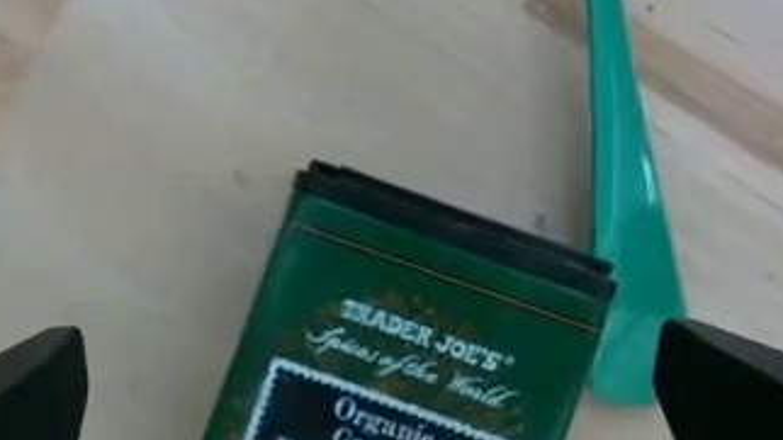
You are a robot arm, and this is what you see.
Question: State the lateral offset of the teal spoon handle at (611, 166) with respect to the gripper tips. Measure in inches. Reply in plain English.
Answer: The side offset from the fingertips to the teal spoon handle at (611, 166) works out to 1.9 inches right.

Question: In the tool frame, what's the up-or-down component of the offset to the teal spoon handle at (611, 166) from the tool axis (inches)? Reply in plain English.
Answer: The up/down move of the end effector in its own frame that lines it up with the teal spoon handle at (611, 166) is 0.5 inches up.

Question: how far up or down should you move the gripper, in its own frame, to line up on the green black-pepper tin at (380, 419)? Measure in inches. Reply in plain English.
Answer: For the arm to point straight at the green black-pepper tin at (380, 419), its up/down shift in the gripper's own frame is 0.8 inches down.

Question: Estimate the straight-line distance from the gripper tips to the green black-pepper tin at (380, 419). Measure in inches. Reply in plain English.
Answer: The distance separating the green black-pepper tin at (380, 419) from the fingertips is 1.1 inches.

